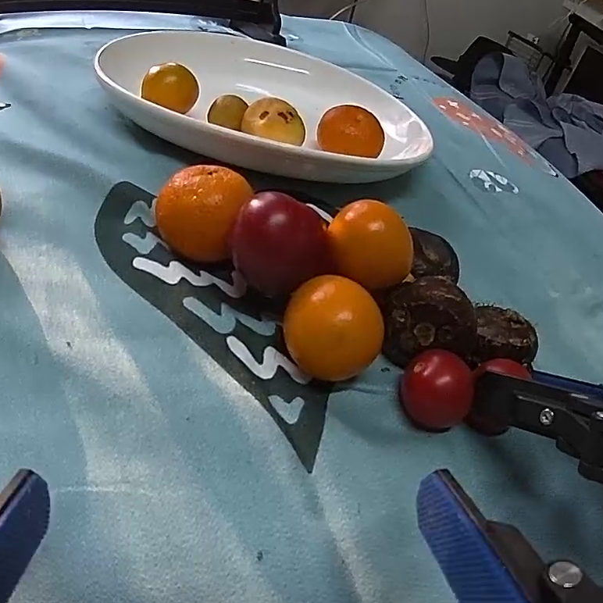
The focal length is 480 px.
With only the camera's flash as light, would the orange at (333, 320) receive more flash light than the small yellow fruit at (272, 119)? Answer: yes
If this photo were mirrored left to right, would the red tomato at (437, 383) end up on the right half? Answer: no
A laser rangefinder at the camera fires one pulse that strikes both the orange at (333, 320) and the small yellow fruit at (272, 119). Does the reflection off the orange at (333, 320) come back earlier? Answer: yes
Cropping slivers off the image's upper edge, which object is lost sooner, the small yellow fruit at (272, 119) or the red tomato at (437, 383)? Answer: the small yellow fruit
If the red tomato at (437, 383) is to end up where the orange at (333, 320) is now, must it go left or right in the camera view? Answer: left
